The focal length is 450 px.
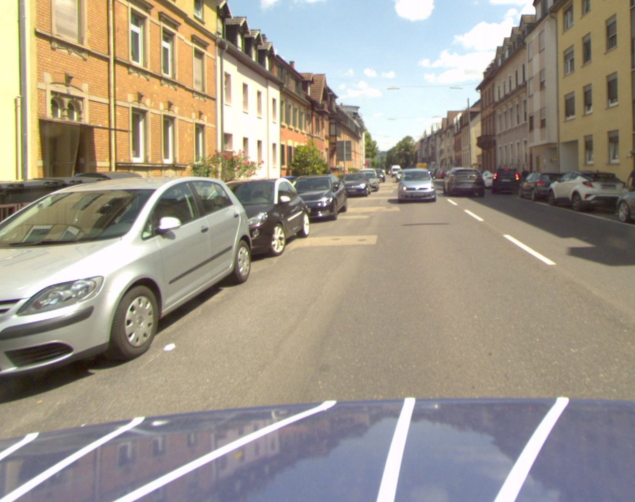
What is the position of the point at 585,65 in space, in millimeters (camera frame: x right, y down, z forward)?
(14735, -10046, 21400)

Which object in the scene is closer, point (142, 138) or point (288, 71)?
point (142, 138)

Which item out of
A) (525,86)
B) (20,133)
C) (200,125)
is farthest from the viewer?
(525,86)

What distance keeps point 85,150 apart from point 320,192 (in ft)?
22.4

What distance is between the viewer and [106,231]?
19.7 feet

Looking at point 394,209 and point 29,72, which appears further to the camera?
point 394,209

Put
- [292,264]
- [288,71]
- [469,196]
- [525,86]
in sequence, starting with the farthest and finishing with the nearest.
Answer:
[288,71] > [525,86] > [469,196] > [292,264]

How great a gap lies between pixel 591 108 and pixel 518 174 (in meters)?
9.50

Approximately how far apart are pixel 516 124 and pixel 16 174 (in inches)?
1392

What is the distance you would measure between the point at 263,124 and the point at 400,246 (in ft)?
70.9

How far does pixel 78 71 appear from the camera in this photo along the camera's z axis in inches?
547

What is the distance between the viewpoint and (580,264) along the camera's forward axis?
729 cm

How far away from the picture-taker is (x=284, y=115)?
3431 cm

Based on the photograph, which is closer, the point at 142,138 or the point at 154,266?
the point at 154,266

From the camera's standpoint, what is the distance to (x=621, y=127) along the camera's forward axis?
1795cm

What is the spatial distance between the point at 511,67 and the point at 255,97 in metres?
24.2

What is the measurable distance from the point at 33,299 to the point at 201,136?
1896 cm

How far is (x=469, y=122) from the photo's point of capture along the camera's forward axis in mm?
62306

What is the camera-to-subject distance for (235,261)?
676 cm

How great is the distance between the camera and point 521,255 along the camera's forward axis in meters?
8.11

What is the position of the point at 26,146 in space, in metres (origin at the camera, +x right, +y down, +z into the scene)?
(-6.94, -2.69, 12.55)

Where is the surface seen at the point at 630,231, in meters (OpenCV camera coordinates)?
(8.45, -0.39, 10.90)

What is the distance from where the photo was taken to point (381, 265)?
8164 mm
